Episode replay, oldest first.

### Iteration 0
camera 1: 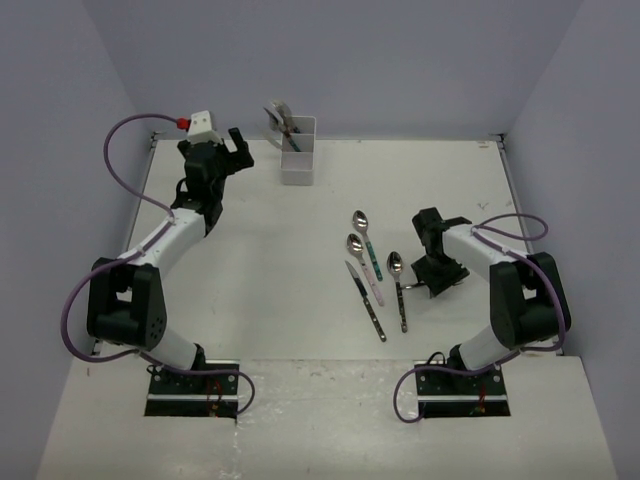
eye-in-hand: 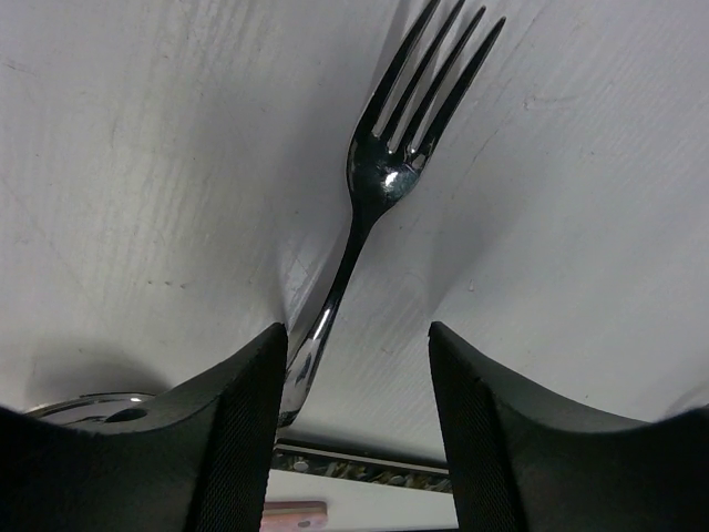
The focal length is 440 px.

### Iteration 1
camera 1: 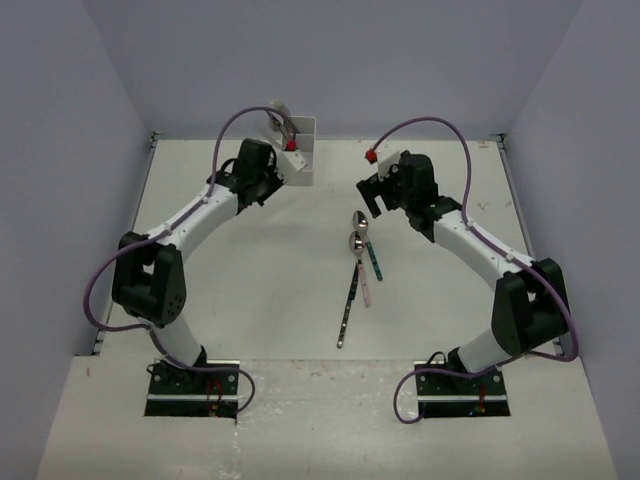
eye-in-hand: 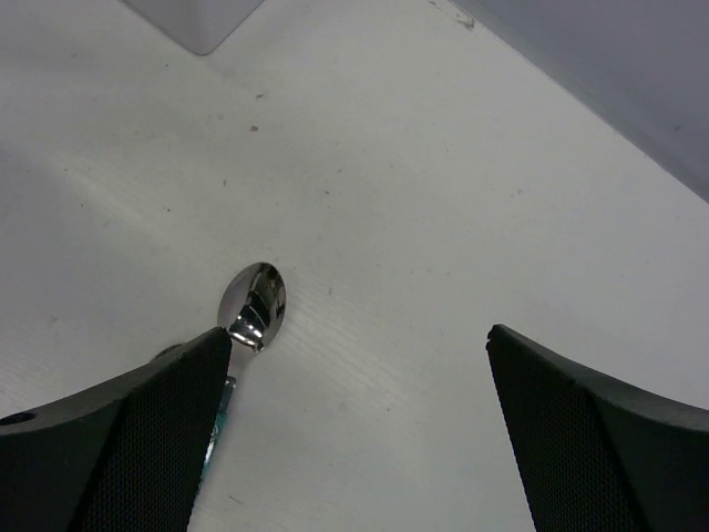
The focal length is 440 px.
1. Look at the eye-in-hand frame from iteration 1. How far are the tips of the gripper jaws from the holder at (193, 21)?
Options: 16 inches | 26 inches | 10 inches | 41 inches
10 inches
